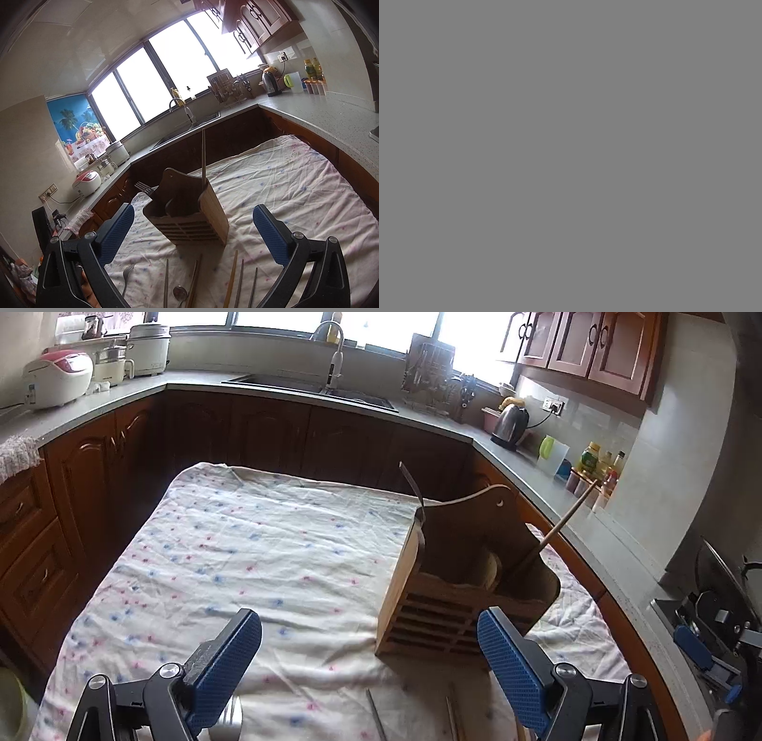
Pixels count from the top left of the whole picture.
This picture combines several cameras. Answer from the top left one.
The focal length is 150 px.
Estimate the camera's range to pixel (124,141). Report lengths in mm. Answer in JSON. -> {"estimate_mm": 2131}
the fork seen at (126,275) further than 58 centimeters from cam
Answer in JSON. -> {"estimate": false}
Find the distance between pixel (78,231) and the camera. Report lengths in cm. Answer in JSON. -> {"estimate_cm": 69.7}
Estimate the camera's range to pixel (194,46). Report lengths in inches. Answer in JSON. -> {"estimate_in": 59.1}
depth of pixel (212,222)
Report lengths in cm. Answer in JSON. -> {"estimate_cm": 25.1}
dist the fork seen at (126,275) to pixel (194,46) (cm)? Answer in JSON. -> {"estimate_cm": 223.2}
